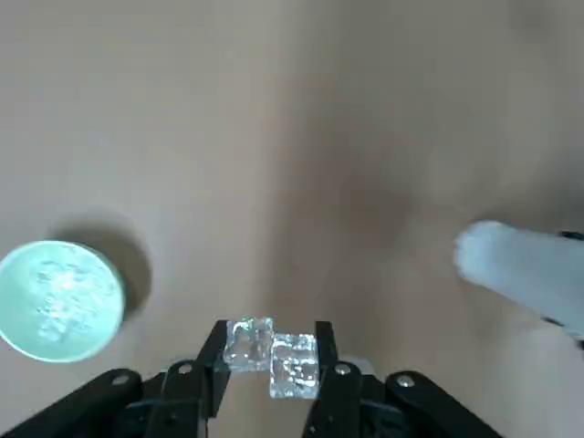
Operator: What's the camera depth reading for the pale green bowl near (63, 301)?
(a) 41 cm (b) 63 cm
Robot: a
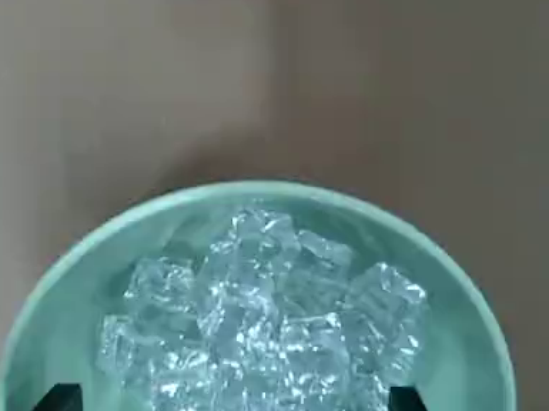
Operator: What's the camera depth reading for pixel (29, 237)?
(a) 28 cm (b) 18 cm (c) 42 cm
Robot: b
